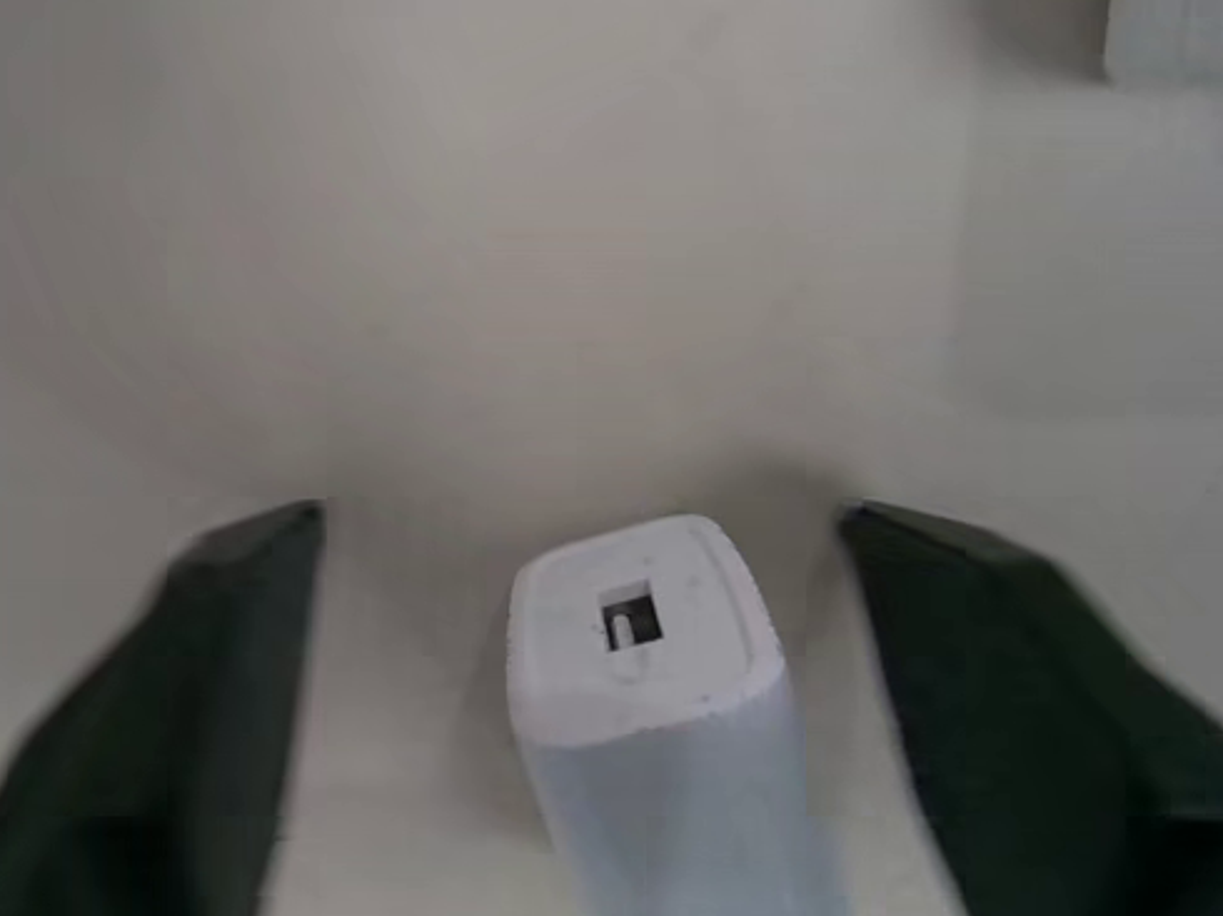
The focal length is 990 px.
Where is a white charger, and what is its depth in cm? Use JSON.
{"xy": [650, 707], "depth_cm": 8.2}
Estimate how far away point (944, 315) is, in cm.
9.2
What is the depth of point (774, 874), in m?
0.086
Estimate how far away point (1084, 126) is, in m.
0.084
